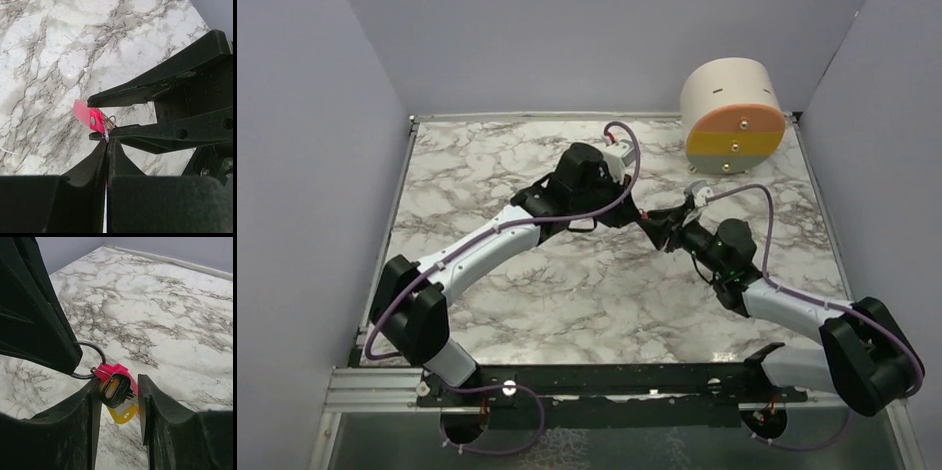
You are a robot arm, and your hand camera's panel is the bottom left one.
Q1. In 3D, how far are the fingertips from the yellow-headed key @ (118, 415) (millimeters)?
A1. Roughly 29 mm.

